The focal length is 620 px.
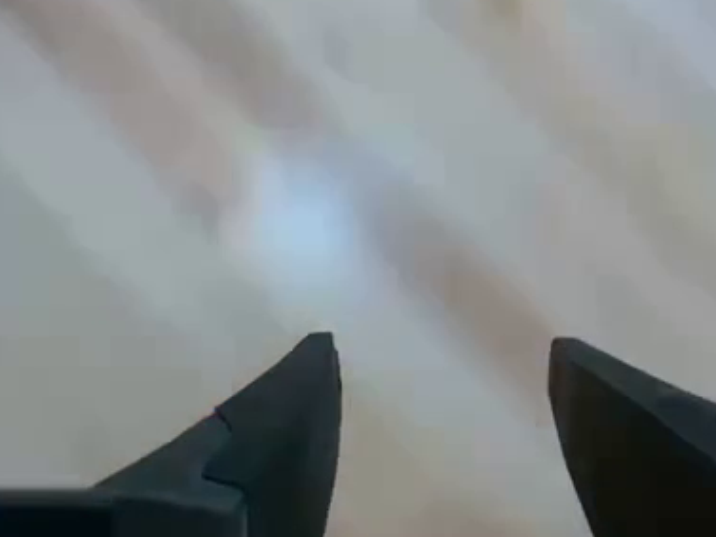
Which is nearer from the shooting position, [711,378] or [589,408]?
[589,408]

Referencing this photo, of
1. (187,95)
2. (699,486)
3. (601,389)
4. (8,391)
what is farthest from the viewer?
(187,95)

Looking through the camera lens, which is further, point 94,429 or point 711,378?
point 711,378

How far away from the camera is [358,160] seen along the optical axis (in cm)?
28.5

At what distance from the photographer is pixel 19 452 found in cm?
24.9

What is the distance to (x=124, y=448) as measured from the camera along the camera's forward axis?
254 mm

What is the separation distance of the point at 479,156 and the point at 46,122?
19.3 centimetres

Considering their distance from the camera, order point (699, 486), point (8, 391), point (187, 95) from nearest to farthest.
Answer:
point (699, 486), point (8, 391), point (187, 95)

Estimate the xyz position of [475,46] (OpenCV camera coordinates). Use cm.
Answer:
(5.9, -11.0, 30.1)

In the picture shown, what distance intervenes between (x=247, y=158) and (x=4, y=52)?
4.42 inches

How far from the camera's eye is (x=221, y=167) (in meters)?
0.276

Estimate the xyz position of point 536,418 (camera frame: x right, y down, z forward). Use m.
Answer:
(0.081, 0.068, 0.278)

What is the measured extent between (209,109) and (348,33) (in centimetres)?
7.5

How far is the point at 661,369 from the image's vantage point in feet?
0.949

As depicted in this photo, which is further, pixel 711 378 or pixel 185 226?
pixel 711 378

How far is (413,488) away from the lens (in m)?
0.266

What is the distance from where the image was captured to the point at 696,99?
0.314m

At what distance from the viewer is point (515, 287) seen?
0.286 metres

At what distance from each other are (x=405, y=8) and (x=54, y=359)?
0.224 meters

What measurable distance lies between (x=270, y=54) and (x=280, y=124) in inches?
1.35

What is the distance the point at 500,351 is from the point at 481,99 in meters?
0.122

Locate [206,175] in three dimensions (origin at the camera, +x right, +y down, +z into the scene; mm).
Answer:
(-66, -41, 274)

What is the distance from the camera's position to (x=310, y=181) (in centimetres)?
28.0
